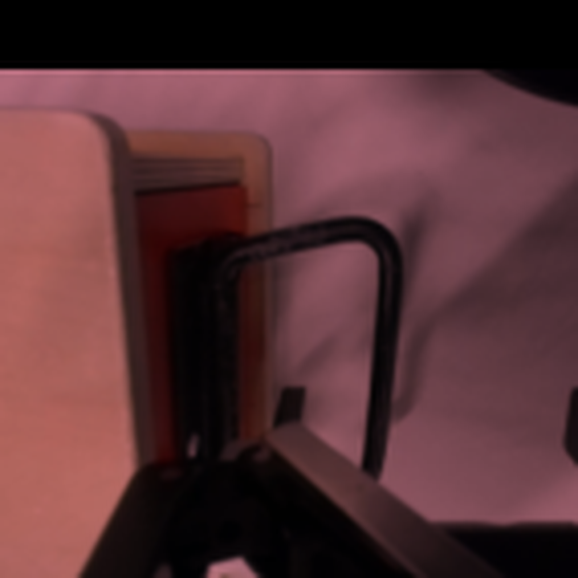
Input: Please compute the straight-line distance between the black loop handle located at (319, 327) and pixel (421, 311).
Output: 4.3 cm
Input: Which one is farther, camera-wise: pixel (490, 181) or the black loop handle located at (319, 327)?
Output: The black loop handle located at (319, 327)
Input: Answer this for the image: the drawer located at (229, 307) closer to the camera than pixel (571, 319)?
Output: Yes
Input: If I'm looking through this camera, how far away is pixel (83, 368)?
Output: 11.6 cm
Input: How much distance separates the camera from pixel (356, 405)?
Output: 21.1 cm
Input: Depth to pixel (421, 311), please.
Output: 19.6 cm
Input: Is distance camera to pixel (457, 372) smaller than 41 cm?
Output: Yes
